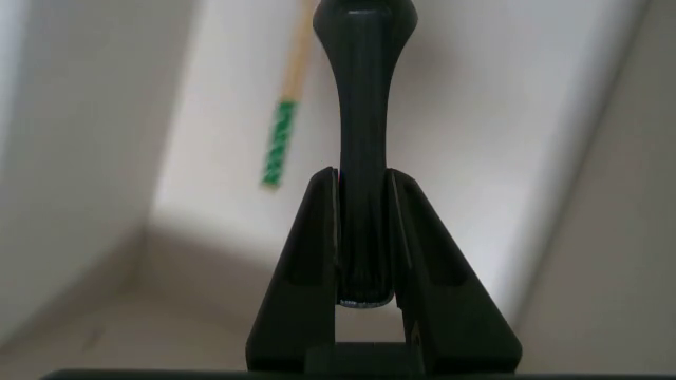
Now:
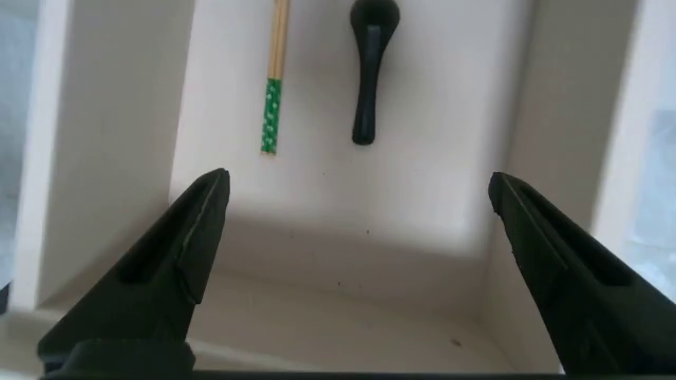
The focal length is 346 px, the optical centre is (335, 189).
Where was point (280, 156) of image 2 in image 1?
[284, 189]
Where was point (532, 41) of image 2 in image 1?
[610, 97]
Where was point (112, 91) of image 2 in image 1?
[83, 115]
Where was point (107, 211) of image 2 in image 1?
[70, 253]
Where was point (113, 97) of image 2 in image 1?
[84, 122]
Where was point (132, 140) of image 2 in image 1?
[109, 168]
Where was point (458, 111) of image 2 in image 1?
[502, 166]
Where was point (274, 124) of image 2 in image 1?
[282, 151]
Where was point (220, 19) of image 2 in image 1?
[231, 20]
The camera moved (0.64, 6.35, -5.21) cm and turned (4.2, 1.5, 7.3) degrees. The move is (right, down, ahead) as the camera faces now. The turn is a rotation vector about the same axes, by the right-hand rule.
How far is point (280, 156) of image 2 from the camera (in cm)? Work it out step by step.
Match in image 1: (284, 189)
Lens distortion: small
With the camera's turn undone = (284, 189) rotated by (-4.2, -1.5, -7.3) degrees = (277, 222)
Disparity in y = 222 - 156 = 66 px
Pixels from centre = 222 - 189 = 33 px
Depth = (focal length · move down - pixels from centre · move ahead) / disparity = (346 · 6.35 - 33 · (-5.21)) / 66 = (2197.1 - (-171.93)) / 66 = 2369.03 / 66 = 35.9 cm
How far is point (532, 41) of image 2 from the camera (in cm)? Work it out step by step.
Match in image 1: (610, 97)
Lens distortion: small
With the camera's turn undone = (610, 97) rotated by (-4.2, -1.5, -7.3) degrees = (579, 93)
Disparity in y = 93 - 41 = 52 px
Pixels from centre = 93 - 189 = -96 px
Depth = (focal length · move down - pixels from centre · move ahead) / disparity = (346 · 6.35 - (-96) · (-5.21)) / 52 = (2197.1 - 500.16) / 52 = 1696.94 / 52 = 32.6 cm
